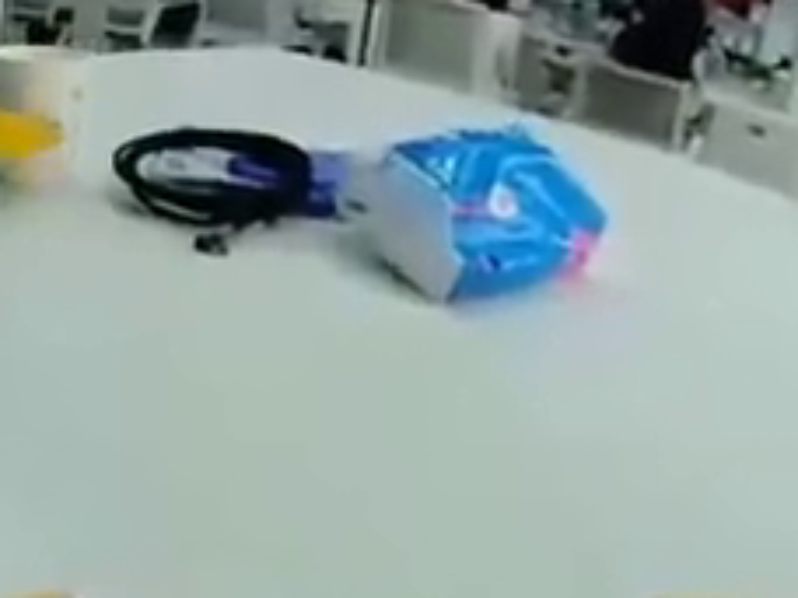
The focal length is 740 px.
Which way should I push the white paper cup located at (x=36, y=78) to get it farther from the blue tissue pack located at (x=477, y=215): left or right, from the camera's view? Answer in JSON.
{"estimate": "left"}
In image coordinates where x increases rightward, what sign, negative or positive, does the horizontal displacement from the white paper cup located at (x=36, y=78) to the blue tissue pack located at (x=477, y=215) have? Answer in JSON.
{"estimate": "positive"}
